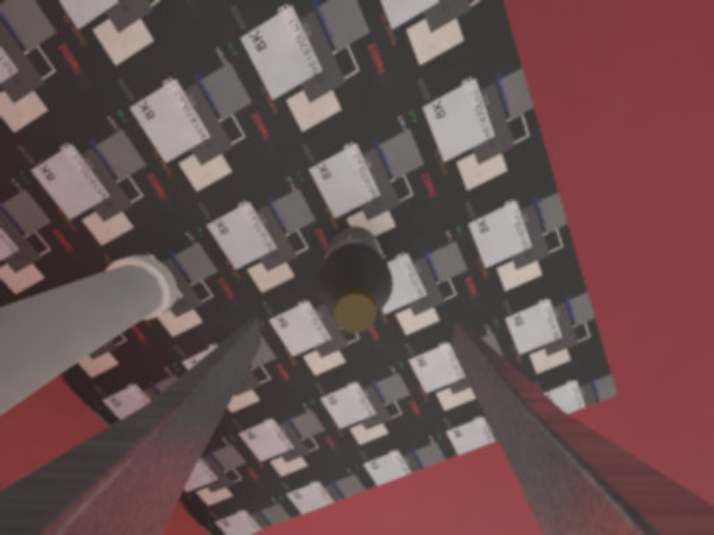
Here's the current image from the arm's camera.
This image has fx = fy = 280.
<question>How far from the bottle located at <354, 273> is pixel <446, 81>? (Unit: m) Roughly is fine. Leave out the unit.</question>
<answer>0.27</answer>
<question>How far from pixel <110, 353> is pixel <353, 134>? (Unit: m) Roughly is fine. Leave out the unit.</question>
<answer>0.49</answer>
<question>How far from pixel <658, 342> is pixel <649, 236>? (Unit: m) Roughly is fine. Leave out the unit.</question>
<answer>0.48</answer>
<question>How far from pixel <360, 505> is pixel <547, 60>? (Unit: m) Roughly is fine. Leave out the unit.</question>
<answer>2.03</answer>
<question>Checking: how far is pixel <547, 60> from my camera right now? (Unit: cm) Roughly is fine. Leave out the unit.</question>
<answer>88</answer>
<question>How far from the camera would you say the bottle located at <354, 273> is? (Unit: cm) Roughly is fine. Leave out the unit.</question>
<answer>22</answer>
